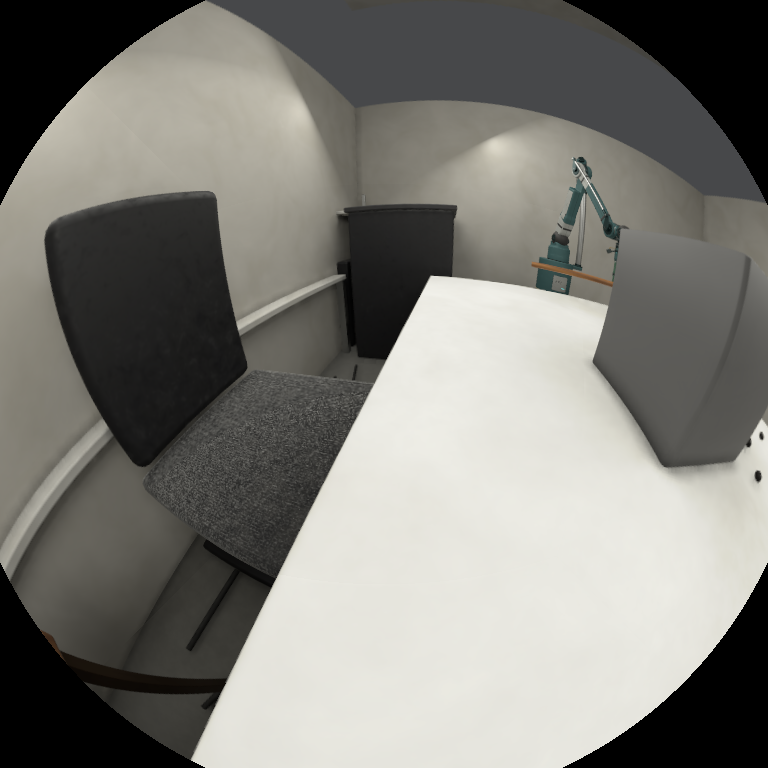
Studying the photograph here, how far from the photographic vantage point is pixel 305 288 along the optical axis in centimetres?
153.5

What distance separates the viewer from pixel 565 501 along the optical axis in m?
0.244

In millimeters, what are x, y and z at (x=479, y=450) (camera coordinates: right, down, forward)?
(135, 94, 335)

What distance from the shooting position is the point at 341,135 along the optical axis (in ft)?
4.792

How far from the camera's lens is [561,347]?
2.053 feet

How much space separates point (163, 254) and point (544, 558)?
1.013 m

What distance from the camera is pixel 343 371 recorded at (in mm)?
2002

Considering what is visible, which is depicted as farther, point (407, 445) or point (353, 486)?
point (407, 445)

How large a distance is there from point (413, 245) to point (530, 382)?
4.767 ft

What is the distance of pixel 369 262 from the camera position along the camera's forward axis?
171.0 centimetres

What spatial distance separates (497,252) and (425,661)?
268.8cm

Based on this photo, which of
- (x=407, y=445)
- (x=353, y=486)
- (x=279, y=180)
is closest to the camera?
(x=353, y=486)

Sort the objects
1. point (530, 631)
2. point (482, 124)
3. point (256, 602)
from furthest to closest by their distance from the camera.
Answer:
point (482, 124) > point (256, 602) > point (530, 631)

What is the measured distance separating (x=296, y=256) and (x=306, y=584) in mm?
1643

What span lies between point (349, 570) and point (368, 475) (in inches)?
4.95

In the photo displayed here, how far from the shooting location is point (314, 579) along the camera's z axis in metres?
0.193

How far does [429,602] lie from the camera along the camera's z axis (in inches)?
6.81

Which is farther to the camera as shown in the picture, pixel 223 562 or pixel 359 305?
pixel 359 305

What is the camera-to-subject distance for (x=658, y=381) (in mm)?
278

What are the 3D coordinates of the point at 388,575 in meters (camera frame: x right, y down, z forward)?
(0.004, 0.186, 0.200)

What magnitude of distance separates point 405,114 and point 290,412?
2.828m

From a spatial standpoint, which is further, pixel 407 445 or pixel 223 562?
pixel 223 562

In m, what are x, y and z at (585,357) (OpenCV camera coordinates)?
(0.583, -0.077, 0.575)
